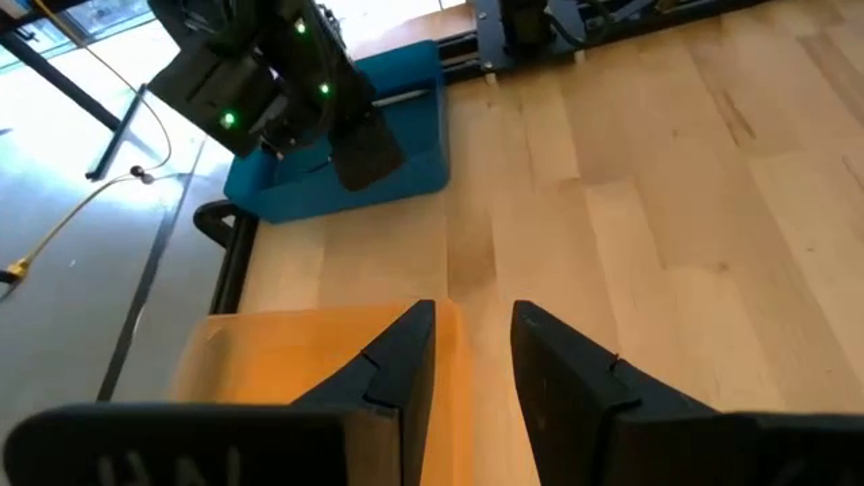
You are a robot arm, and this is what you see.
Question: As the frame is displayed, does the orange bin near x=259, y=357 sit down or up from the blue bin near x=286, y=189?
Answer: Down

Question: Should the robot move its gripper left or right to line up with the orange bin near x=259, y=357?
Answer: Left

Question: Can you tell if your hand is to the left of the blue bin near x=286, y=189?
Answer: Nope

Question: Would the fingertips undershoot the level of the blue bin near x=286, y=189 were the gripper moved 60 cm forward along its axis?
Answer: Nope

